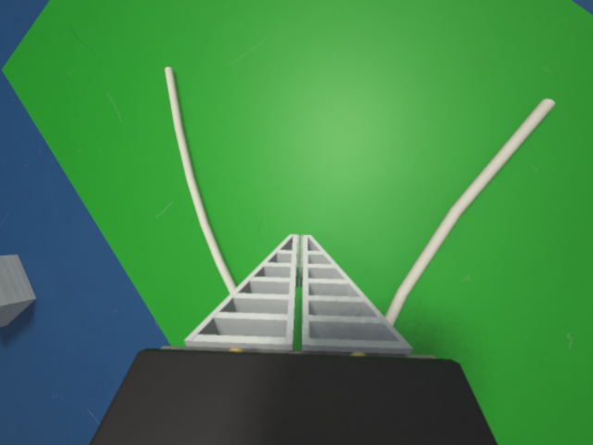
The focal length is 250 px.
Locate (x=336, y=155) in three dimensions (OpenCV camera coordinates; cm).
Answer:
(2.6, -4.4, 16.2)

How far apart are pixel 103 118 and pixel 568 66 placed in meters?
0.32

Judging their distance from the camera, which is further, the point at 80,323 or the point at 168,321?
the point at 80,323

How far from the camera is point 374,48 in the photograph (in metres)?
0.16

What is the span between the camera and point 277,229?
170 mm

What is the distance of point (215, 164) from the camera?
7.28 inches

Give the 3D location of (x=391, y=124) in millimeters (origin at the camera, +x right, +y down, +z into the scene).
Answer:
(59, -61, 153)

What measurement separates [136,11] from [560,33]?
29.8 cm

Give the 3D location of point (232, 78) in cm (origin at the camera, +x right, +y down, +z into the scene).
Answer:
(-4.7, -10.7, 18.4)

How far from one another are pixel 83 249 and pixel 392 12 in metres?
0.30

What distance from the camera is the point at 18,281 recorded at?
0.748 feet

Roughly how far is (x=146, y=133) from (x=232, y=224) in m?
0.11

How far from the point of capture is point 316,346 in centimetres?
7.6

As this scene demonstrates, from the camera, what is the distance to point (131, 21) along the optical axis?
211mm

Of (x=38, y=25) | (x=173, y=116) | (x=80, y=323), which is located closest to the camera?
(x=173, y=116)

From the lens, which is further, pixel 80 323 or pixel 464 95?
pixel 80 323

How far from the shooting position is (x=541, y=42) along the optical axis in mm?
134

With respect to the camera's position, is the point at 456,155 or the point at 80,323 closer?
the point at 456,155

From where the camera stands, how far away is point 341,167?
0.16 m

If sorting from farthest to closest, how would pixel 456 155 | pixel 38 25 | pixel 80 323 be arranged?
pixel 38 25, pixel 80 323, pixel 456 155

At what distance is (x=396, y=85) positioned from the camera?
0.15m

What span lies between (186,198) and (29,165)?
185 millimetres

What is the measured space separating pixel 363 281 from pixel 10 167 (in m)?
0.35
